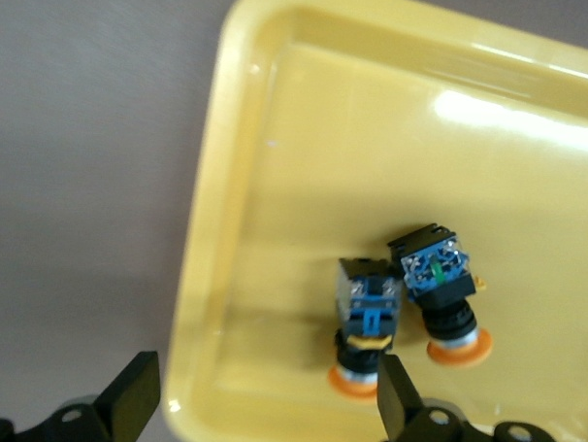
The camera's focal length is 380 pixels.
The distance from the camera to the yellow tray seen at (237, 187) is 8.2in.
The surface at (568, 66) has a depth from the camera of 7.3in.
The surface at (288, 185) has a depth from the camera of 8.6in.
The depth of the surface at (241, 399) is 9.7in.
